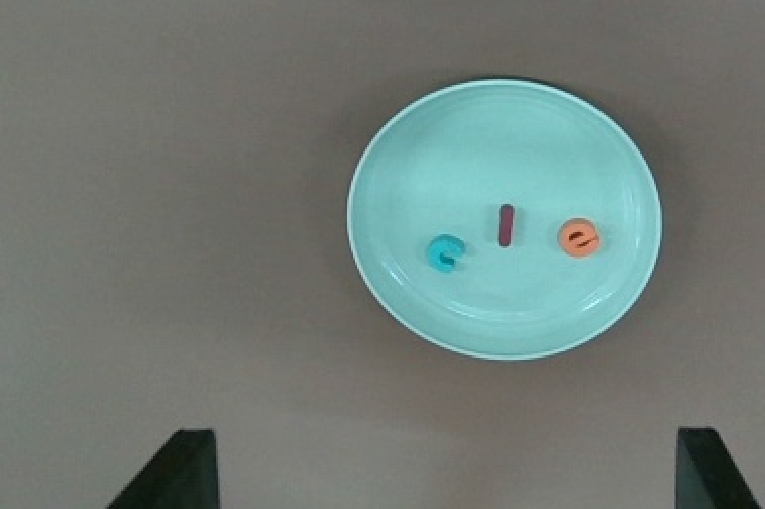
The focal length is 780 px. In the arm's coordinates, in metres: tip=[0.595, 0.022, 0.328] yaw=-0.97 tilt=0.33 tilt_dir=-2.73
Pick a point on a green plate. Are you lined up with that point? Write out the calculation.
Green plate: at (507, 172)
Spot straight below the gripper: (515, 28)
Offset right in the image ~ -0.006 m
Offset up in the image ~ -0.092 m
Image right, in the arm's axes = (cos(yaw), sin(yaw)) = (cos(-0.97), sin(-0.97)) = (0.565, -0.825)
Image up, in the arm's axes = (-sin(yaw), cos(yaw)) = (0.825, 0.565)
Move = offset right * image right + offset up * image up = -0.006 * (0.565, -0.825) + (-0.092) * (0.825, 0.565) = (-0.079, -0.047) m
Goal = tip + move = (0.595, 0.022) + (-0.079, -0.047) = (0.516, -0.025) m
Length of the move = sqrt((-0.079)**2 + (-0.047)**2) = 0.092 m
Lined up (within 0.02 m)? 0.092 >= 0.02, so no
